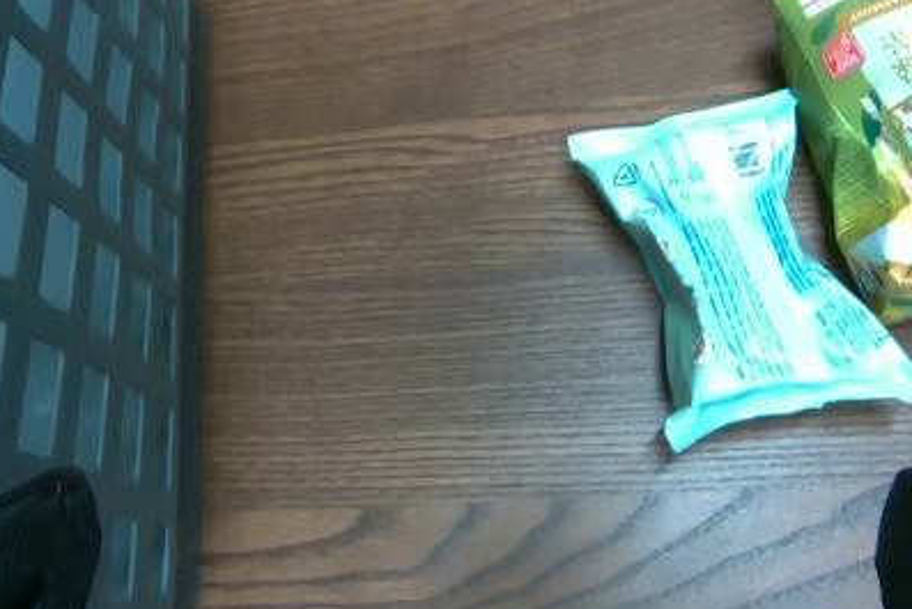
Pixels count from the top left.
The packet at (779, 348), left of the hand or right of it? Right.
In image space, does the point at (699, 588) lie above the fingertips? No.
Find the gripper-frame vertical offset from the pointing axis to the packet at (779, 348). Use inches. Down by 2.4 inches.
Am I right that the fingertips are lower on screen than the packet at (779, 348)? Yes.
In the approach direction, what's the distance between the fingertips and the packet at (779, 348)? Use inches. ~5.0 inches.
